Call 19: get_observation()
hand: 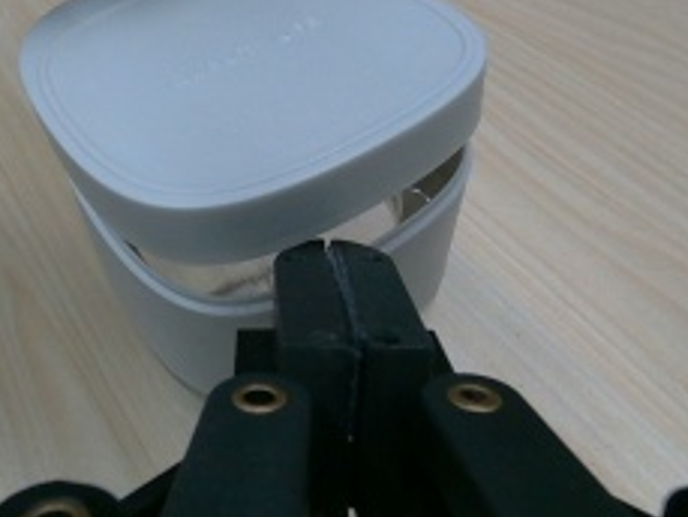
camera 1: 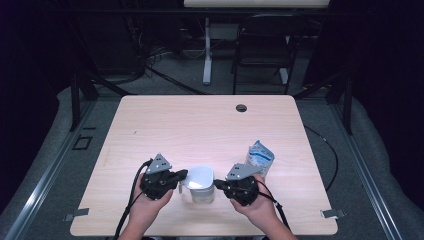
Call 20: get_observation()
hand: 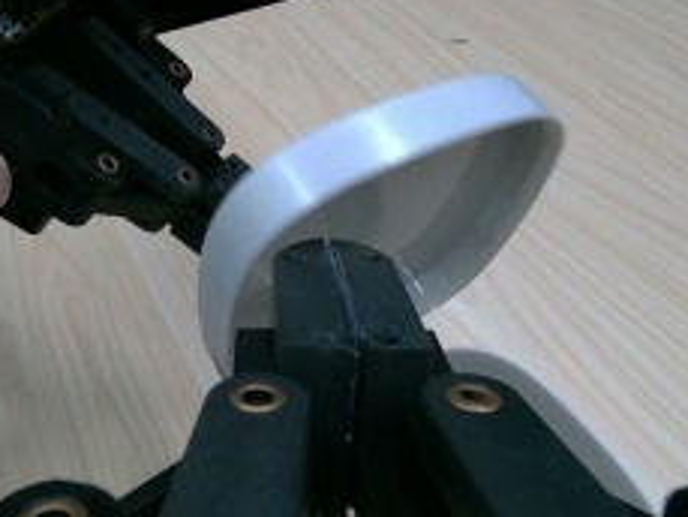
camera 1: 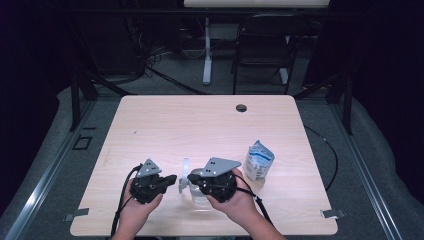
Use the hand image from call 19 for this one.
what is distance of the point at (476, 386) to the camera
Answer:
78 millimetres from the camera.
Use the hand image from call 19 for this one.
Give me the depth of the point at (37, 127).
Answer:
272 millimetres or so.
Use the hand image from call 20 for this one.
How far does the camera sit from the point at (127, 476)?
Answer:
242 millimetres.
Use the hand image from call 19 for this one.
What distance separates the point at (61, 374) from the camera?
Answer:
It's 205 millimetres away.
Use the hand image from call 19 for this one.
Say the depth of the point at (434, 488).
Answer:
Around 75 millimetres.
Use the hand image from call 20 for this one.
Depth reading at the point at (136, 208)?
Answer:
157 millimetres from the camera.
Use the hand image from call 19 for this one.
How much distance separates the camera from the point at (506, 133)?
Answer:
Depth: 278 millimetres.
